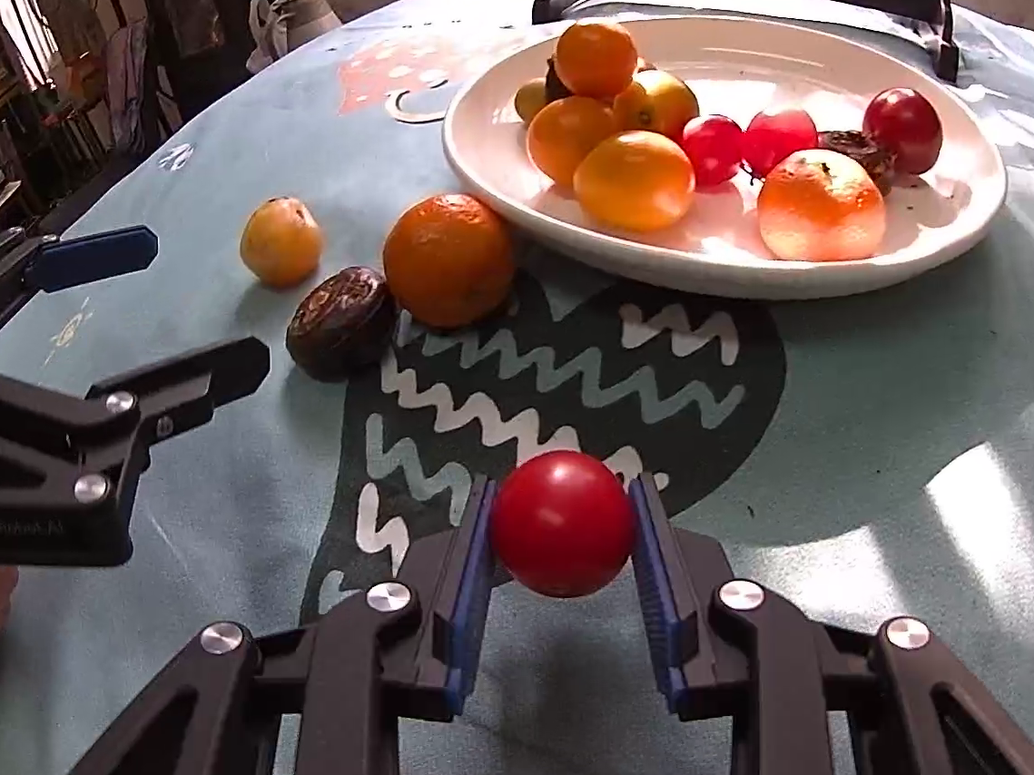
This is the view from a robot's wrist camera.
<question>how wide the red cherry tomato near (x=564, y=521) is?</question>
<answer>I'd say 2.8 centimetres.</answer>
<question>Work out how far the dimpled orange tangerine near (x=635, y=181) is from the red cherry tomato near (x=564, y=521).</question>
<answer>Somewhere around 12.2 centimetres.</answer>
